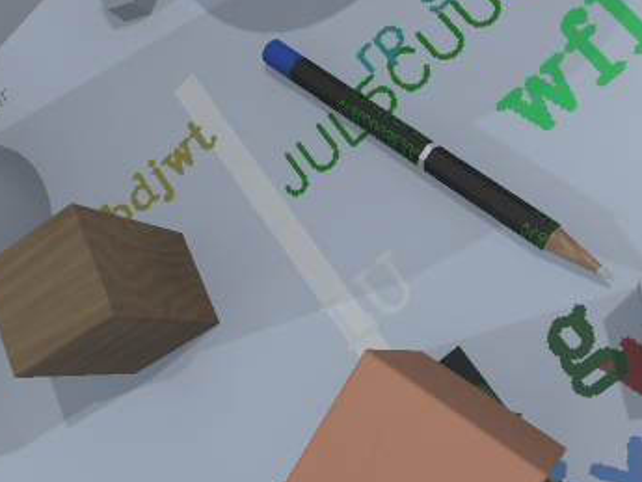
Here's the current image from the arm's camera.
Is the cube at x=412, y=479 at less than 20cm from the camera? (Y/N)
Y
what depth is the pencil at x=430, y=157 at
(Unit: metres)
approximately 0.207m
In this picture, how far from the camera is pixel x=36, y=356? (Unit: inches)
approximately 7.8in
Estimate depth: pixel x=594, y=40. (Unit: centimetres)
approximately 20.1cm
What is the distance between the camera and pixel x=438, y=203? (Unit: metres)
approximately 0.212m
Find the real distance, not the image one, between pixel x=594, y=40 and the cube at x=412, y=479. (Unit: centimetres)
approximately 13.1cm
